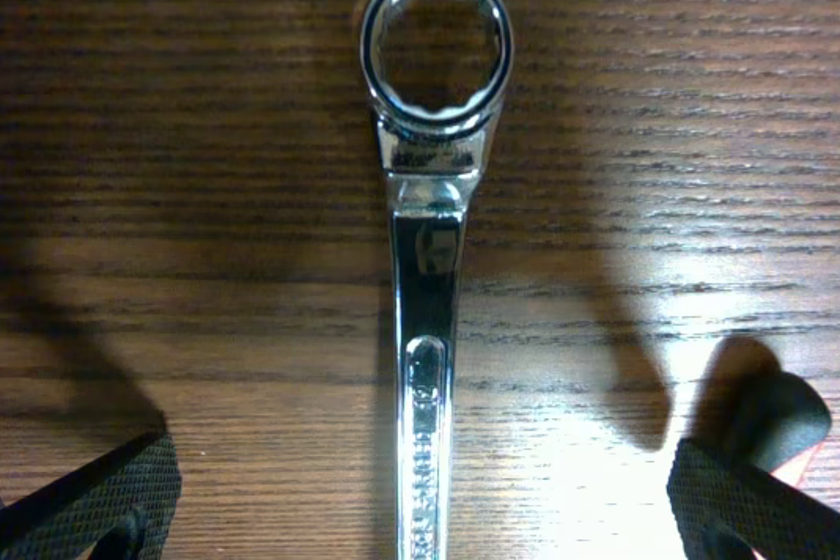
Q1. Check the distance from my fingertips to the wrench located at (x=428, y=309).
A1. 3.2 cm

